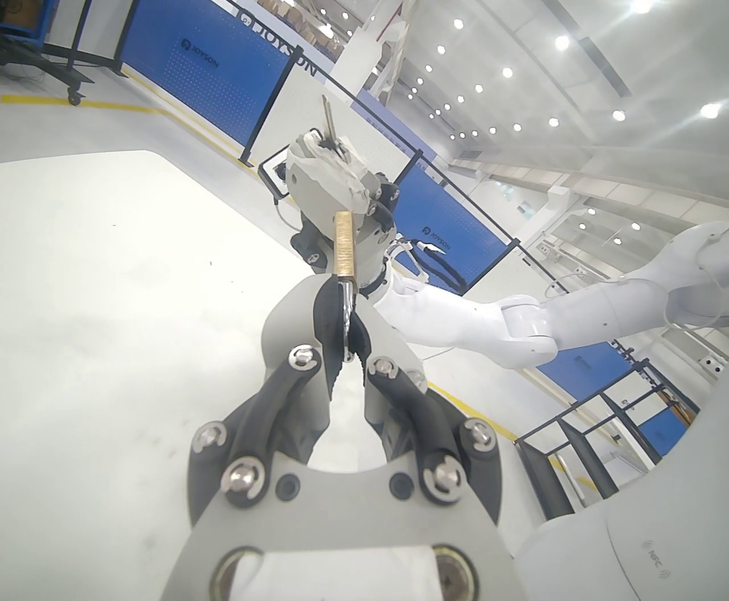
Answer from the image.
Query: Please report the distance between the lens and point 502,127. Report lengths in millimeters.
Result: 5608 mm
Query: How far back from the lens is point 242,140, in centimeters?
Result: 267.4 cm
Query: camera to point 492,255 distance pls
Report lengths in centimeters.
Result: 305.1 cm
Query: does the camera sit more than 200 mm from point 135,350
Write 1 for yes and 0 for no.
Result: 1
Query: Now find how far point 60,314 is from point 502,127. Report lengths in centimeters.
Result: 736.1 cm
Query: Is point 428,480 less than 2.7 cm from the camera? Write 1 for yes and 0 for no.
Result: 0
